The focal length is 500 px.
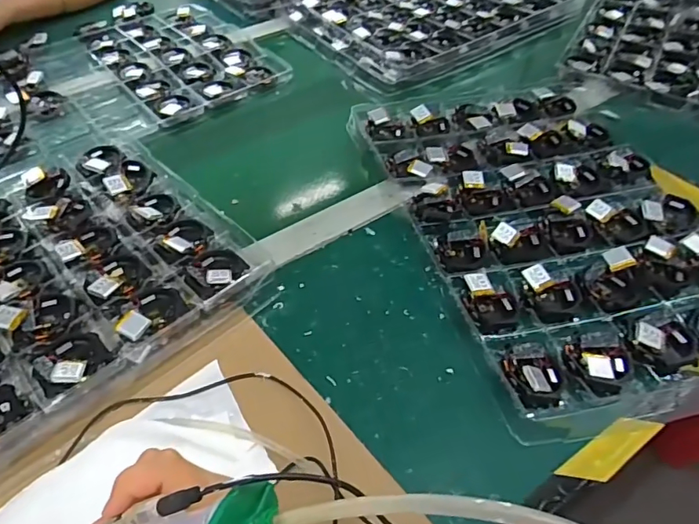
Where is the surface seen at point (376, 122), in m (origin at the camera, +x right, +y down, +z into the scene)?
(0.029, -0.172, 0.625)

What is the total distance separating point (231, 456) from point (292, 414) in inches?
2.14

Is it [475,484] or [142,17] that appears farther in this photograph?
[142,17]

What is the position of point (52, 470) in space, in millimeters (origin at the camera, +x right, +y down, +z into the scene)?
(-215, 151, 331)

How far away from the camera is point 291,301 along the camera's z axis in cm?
46.0

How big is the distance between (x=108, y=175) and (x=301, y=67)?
1.378 ft

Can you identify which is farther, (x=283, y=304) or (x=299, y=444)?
(x=283, y=304)

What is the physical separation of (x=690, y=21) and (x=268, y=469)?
925 mm

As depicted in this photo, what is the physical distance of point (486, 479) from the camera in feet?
1.209

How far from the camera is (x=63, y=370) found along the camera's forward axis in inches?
13.52

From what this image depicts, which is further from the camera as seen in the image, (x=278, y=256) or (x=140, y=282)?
(x=278, y=256)

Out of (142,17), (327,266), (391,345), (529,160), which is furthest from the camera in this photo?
(142,17)

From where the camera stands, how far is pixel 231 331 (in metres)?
0.423

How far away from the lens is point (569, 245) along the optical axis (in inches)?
20.40

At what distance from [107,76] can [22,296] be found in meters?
0.427

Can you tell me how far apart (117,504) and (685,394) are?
0.410m

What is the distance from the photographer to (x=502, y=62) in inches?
33.65

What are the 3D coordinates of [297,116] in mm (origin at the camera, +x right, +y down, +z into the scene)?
(-77, -201, 688)

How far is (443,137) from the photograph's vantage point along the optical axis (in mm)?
628

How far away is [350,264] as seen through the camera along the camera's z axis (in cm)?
49.7

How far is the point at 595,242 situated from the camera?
526 millimetres

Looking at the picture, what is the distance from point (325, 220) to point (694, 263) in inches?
13.79

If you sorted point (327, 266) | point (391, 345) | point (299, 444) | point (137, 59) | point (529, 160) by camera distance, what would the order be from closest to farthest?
point (299, 444) → point (391, 345) → point (327, 266) → point (529, 160) → point (137, 59)
